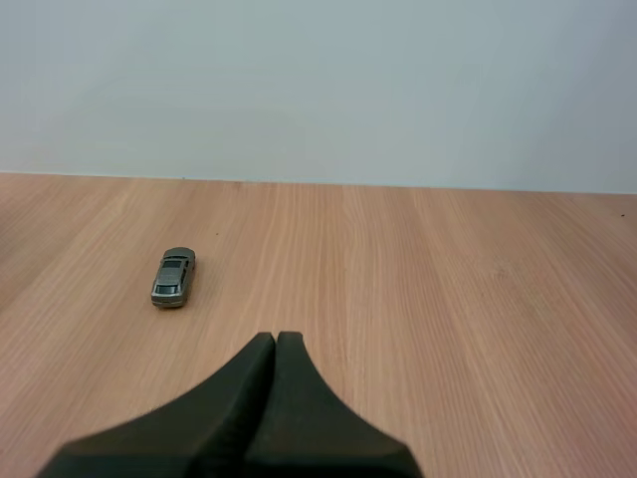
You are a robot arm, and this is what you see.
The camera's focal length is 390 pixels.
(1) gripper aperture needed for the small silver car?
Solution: Roughly 2.6 centimeters.
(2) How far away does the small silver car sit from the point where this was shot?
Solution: Roughly 29.7 centimeters.
